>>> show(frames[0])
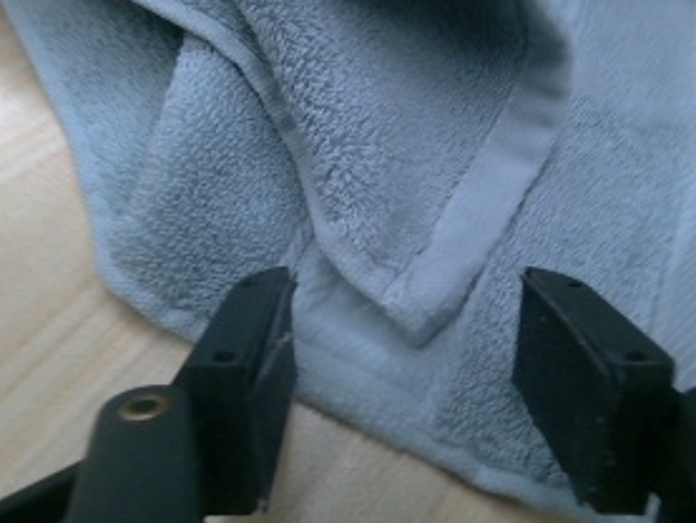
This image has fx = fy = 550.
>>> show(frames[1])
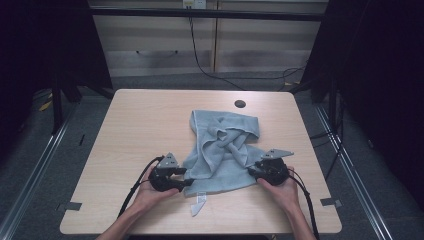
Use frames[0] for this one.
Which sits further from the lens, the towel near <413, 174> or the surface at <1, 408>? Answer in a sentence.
In terms of distance to the camera, between the surface at <1, 408> and the towel near <413, 174> the larger belongs to the towel near <413, 174>.
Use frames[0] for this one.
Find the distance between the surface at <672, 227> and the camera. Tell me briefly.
The camera depth at the surface at <672, 227> is 13.5 cm.
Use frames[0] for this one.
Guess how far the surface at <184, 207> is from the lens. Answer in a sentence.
Relative to the camera, the surface at <184, 207> sits at a depth of 11.9 cm.
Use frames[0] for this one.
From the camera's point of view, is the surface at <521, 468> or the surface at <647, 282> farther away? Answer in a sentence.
Of the surface at <647, 282> and the surface at <521, 468>, the more remote from the camera is the surface at <647, 282>.
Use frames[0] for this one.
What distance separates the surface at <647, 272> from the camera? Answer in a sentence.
The distance from the camera to the surface at <647, 272> is 12.8 cm.
